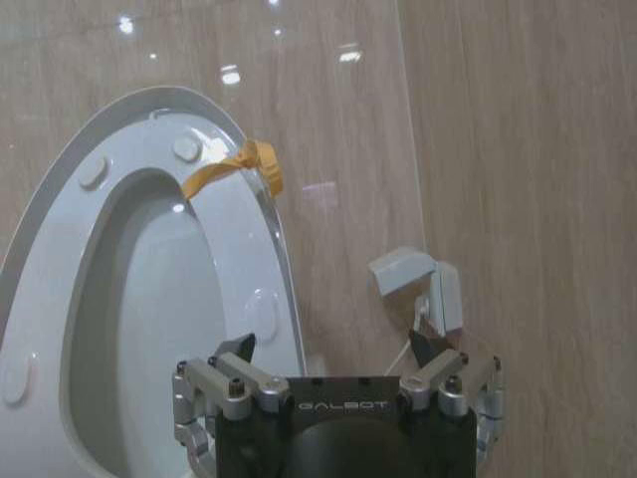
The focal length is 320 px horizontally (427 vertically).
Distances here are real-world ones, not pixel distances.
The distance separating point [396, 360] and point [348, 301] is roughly 6 in.
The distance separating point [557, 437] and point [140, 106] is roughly 26 in.
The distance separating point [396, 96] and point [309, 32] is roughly 9 in.
